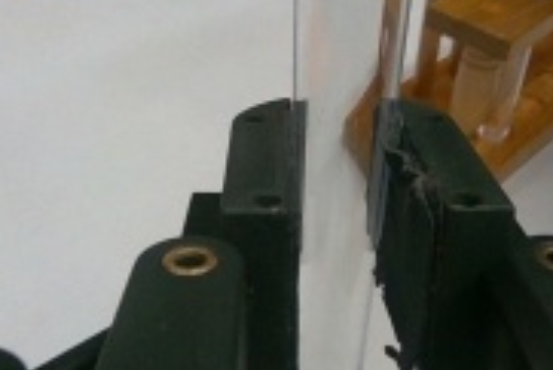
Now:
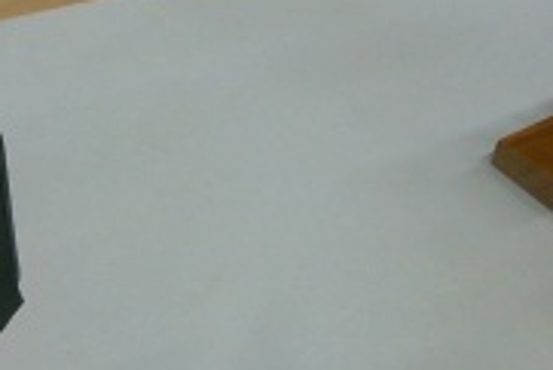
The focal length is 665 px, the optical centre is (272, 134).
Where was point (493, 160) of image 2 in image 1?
[344, 142]
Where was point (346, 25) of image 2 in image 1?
[188, 15]
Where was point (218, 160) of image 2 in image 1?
[44, 182]
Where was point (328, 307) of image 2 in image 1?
hidden
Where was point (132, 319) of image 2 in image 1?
out of view
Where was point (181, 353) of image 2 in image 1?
out of view
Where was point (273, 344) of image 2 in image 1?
out of view
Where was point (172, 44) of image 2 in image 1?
out of view
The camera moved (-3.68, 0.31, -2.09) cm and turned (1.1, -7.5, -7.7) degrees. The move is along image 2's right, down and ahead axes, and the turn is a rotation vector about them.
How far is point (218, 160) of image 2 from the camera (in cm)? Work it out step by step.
Same point in image 1: (44, 182)
Lens distortion: small
Without the rotation = (44, 182) rotated by (-1.1, 7.5, 7.7) degrees = (132, 169)
Disparity in x = 132 - 218 = -86 px
Pixels from centre = 132 - 272 = -140 px
Depth = (focal length × move right - pixels from centre × move ahead) / disparity = (665 × (-3.68) - (-140) × (-2.09)) / (-86) = (-2447.2 - 292.6) / (-86) = -2739.8 / (-86) = 31.9 cm
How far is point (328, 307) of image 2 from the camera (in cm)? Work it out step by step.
Same point in image 1: hidden, so can't triangulate
Depth ≈ 25.2 cm
